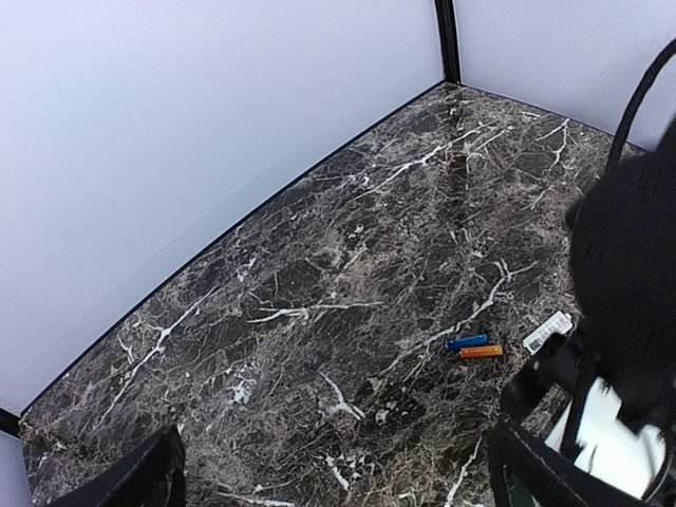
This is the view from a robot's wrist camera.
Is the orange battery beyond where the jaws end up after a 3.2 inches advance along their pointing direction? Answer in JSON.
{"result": true}
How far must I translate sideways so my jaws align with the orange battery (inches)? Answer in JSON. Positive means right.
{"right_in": 6.2}
